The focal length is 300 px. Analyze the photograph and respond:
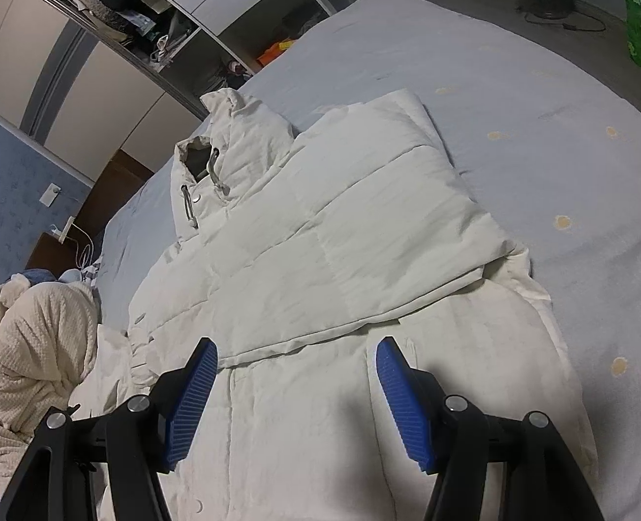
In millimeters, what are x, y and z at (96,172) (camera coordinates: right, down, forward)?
(-1452, -598, 1535)

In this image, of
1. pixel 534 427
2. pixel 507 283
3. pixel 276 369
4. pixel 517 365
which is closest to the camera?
pixel 534 427

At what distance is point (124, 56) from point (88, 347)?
1.388m

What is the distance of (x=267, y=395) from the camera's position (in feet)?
0.708

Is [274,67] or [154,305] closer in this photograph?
[154,305]

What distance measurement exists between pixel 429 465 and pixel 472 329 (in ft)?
0.402

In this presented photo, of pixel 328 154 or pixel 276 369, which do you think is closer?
pixel 276 369

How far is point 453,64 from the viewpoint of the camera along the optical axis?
0.307m

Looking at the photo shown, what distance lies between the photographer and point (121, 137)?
4.547ft

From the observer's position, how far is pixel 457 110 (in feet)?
0.903

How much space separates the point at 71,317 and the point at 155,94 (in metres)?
1.203

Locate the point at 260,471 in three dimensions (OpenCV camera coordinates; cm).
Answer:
(-4.0, 14.9, 17.5)

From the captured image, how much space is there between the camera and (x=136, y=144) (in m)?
1.446

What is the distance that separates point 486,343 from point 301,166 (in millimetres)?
249

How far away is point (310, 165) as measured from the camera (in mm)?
309

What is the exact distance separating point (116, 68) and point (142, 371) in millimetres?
1567

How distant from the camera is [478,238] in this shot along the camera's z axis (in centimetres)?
17.7

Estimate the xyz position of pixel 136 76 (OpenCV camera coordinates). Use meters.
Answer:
(-0.922, -0.963, 1.140)

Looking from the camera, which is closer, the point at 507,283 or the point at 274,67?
the point at 507,283

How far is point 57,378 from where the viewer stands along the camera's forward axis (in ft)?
1.840

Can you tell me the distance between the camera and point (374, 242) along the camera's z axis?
0.222 meters

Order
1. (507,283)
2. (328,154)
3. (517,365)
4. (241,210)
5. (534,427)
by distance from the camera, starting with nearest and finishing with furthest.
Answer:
(534,427) < (517,365) < (507,283) < (328,154) < (241,210)

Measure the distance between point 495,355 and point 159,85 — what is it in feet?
5.603
